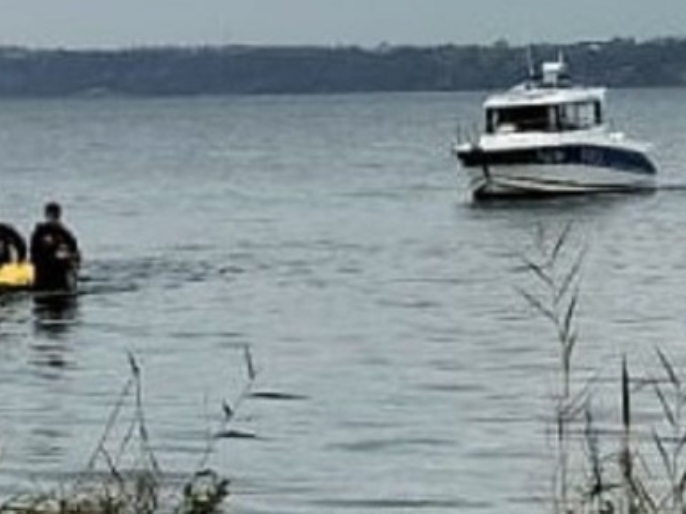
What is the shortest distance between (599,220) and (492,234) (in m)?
3.27

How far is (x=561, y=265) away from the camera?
50.5 meters

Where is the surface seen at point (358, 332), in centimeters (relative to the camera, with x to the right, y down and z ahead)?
(19, 96, 3649)

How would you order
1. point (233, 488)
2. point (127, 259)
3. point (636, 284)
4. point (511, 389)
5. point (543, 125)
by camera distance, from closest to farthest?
1. point (233, 488)
2. point (511, 389)
3. point (636, 284)
4. point (127, 259)
5. point (543, 125)

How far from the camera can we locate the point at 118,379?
30113mm

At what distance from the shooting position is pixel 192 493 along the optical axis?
1059 cm

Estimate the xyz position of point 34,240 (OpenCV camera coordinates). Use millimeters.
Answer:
(-4217, -234, 39848)

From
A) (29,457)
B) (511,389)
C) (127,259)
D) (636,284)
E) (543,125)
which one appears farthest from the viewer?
(543,125)

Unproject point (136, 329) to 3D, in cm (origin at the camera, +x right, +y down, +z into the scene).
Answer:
(-266, 93, 3755)

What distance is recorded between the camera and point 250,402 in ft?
89.3

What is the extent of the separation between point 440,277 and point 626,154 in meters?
21.9

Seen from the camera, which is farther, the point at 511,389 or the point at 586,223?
the point at 586,223

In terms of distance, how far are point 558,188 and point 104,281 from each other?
21136 mm

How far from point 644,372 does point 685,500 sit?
19187 millimetres

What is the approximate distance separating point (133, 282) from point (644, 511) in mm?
36983

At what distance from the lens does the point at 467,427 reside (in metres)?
24.1

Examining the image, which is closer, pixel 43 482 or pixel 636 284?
pixel 43 482

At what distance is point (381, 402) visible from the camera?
27.0 metres

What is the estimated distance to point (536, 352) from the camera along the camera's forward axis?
32153mm

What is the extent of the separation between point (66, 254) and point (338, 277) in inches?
364

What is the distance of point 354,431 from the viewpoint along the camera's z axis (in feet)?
79.2

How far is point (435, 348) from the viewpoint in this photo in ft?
109
